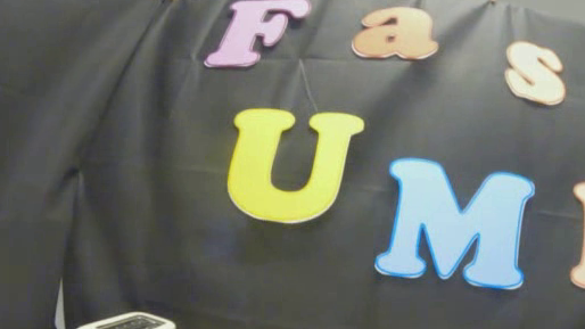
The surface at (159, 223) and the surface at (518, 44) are 1.20 m apart.
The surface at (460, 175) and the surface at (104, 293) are 1.09 m apart.
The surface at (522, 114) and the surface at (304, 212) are 0.66 m apart.
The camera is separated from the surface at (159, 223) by 0.98 m.
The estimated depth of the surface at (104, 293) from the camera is 0.95 m.
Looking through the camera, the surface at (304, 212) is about 0.89 m away.
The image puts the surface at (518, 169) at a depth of 0.80 m.
